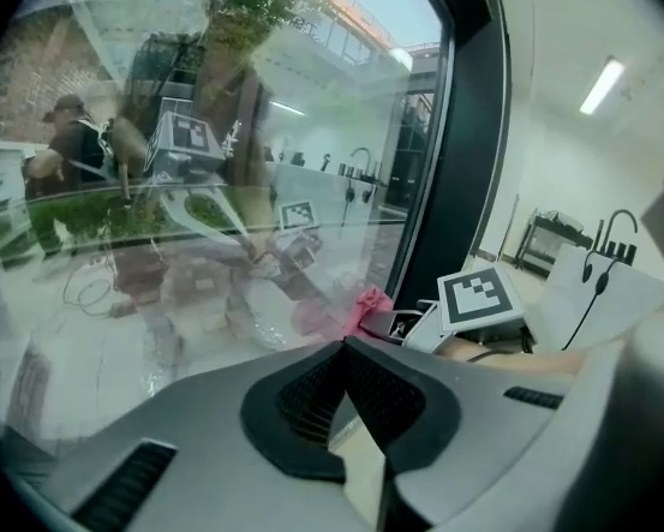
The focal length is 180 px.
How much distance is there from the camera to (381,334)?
0.212 metres

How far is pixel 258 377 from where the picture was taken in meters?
0.067

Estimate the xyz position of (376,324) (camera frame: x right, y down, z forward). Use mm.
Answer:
(58, 78, 230)

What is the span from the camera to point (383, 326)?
0.219 metres

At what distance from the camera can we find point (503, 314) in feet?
0.360

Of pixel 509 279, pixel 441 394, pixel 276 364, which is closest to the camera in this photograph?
pixel 441 394

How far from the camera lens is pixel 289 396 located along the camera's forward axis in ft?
0.208

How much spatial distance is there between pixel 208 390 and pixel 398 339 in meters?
0.184

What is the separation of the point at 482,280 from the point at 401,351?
12.6 centimetres

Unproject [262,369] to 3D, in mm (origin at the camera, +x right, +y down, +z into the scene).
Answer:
(-31, 46, 73)

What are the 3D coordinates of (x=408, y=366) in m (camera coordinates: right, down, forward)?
(0.033, 0.045, 0.071)

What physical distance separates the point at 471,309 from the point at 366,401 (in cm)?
12.0

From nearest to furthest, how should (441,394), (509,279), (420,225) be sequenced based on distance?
(441,394), (509,279), (420,225)

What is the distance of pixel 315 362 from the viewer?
0.083 meters

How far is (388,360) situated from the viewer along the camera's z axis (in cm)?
7.9

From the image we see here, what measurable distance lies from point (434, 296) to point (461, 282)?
0.672ft

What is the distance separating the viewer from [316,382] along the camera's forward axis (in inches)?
3.12

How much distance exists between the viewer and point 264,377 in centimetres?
6.7

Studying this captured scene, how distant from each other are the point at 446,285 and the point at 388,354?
126 millimetres

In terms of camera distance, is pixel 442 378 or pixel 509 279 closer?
pixel 442 378

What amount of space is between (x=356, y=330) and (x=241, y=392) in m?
0.213

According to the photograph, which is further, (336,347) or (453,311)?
(453,311)

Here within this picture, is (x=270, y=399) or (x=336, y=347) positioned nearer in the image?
(x=270, y=399)
